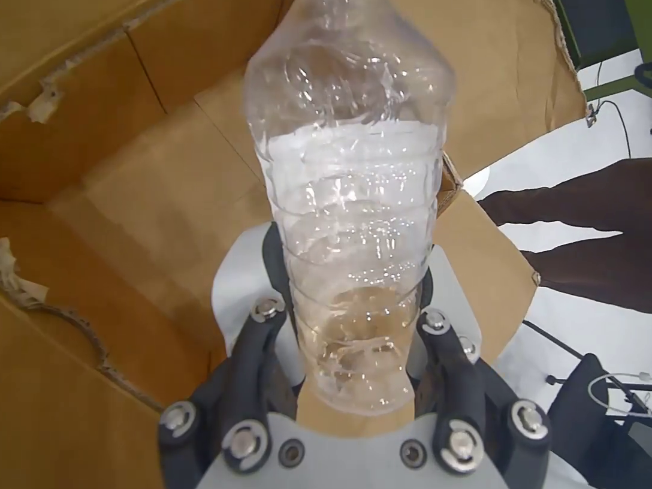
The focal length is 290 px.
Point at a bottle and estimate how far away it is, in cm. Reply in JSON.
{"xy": [348, 172], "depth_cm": 8.4}
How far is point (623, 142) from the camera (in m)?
1.856
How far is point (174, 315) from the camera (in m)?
0.316
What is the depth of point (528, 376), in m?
1.643
